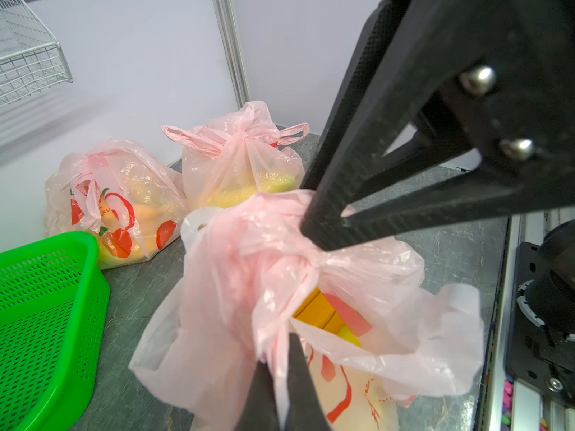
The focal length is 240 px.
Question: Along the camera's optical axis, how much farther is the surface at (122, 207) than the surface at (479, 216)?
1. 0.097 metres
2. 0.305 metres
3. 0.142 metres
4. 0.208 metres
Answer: 2. 0.305 metres

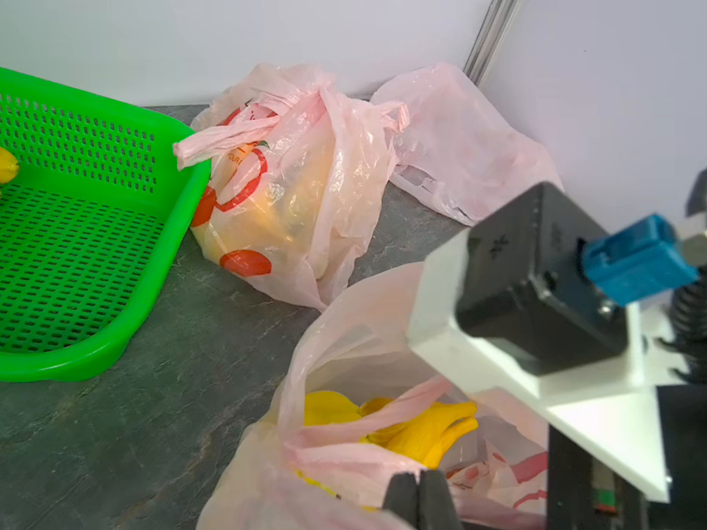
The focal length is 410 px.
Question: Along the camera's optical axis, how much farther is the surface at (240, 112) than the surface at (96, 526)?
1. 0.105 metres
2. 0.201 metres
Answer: 1. 0.105 metres

